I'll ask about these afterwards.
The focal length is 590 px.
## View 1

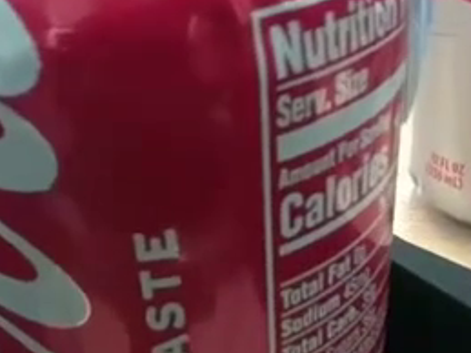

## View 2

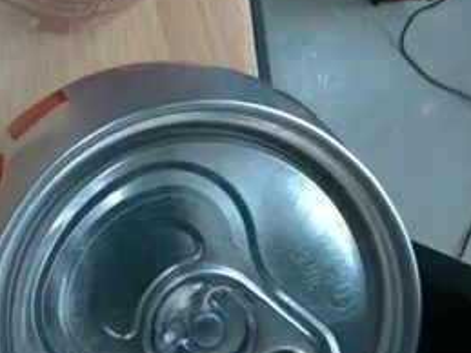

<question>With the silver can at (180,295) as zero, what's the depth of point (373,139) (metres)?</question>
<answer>1.217m</answer>
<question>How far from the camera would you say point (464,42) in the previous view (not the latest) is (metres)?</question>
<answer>0.166m</answer>
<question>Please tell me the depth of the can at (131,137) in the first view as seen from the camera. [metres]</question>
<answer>0.044m</answer>
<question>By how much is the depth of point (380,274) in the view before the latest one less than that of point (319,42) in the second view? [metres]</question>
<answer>1.144m</answer>
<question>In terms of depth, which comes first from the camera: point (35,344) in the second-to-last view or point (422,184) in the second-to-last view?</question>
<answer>Point (35,344) in the second-to-last view</answer>
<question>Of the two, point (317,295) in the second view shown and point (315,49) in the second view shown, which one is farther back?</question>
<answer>Point (315,49) in the second view shown</answer>
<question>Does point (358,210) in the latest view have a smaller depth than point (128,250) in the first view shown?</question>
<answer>No</answer>
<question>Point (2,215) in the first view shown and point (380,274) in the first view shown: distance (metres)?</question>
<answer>0.043m</answer>
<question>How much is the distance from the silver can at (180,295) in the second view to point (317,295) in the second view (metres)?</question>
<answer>0.017m</answer>
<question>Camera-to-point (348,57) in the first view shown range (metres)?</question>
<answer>0.051m</answer>
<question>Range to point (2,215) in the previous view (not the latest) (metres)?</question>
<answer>0.048m</answer>
